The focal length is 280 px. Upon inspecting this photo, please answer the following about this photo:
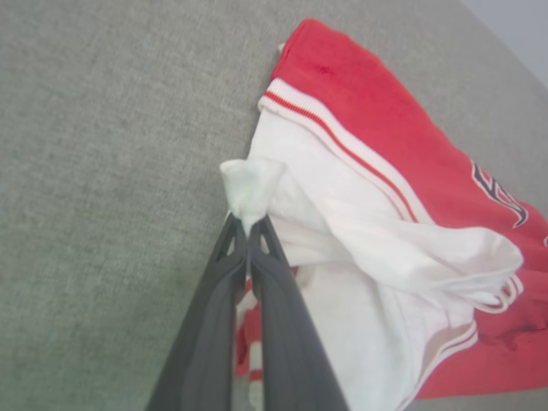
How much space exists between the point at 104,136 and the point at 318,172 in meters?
0.10

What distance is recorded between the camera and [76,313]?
3.85 inches

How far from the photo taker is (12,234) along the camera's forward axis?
9.2 centimetres

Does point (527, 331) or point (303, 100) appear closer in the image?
point (303, 100)

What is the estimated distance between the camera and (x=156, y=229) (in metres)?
0.11

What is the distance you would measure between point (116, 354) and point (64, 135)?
87mm

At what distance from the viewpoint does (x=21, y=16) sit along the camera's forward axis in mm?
103

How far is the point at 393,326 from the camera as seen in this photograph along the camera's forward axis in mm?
138

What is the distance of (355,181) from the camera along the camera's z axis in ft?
0.53

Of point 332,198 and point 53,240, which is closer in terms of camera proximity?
point 53,240

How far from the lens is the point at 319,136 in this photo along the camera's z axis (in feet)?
0.51

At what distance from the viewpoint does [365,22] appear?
19.9 cm

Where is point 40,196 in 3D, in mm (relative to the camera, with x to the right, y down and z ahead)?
(-86, -3, 97)

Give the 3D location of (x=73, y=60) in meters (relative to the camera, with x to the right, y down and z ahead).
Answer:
(-0.084, -0.061, 0.109)

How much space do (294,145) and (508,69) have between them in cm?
32.2

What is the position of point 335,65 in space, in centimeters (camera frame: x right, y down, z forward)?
(3.7, -8.5, 16.7)

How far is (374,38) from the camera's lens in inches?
7.83

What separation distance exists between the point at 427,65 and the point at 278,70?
0.485 feet

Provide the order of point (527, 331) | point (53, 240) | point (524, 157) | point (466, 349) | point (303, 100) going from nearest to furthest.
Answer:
1. point (53, 240)
2. point (303, 100)
3. point (466, 349)
4. point (527, 331)
5. point (524, 157)

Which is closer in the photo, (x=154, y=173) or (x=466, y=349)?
(x=154, y=173)

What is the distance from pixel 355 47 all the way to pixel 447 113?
10.1cm

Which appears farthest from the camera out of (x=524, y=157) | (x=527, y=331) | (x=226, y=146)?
(x=524, y=157)

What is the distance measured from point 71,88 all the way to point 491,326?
11.23 inches
